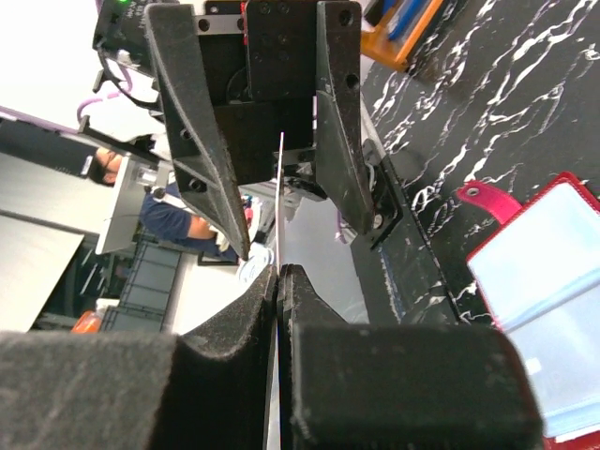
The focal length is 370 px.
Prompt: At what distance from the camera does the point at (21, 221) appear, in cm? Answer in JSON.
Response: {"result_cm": 281.4}

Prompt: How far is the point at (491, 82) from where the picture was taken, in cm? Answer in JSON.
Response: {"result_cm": 36.3}

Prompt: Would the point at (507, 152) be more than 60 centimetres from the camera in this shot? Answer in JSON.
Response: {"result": false}

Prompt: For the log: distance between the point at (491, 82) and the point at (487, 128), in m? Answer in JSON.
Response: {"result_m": 0.053}

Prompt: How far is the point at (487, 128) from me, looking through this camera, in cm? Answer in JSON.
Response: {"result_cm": 35.0}

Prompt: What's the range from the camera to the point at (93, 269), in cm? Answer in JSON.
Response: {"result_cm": 282.6}

